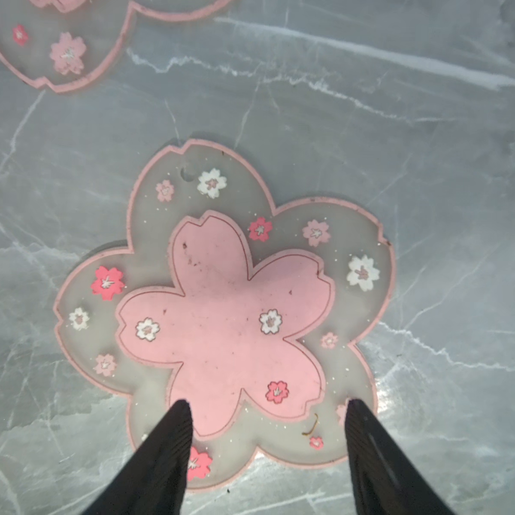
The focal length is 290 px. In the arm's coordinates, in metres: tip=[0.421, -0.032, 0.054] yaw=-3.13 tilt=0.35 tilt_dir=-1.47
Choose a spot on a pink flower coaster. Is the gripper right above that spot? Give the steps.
Pink flower coaster: at (224, 315)
Going straight down, the gripper lands at: (273, 355)
Error right in the image ≈ -0.023 m
Error up in the image ≈ 0.018 m
Image right, in the arm's axes = (cos(yaw), sin(yaw)) = (cos(-3.13), sin(-3.13)) = (-1.000, -0.012)
Image up, in the arm's axes = (-sin(yaw), cos(yaw)) = (0.012, -1.000)
Move = error right × image right + error up × image up = -0.023 × (-1.000, -0.012) + 0.018 × (0.012, -1.000) = (0.023, -0.018) m
New position = tip + move = (0.421, -0.032) + (0.023, -0.018) = (0.444, -0.050) m
Length of the move = √(0.023² + (-0.018)²) = 0.029 m
Lined up (within 0.02 m)? 0.029 ≥ 0.02, so no
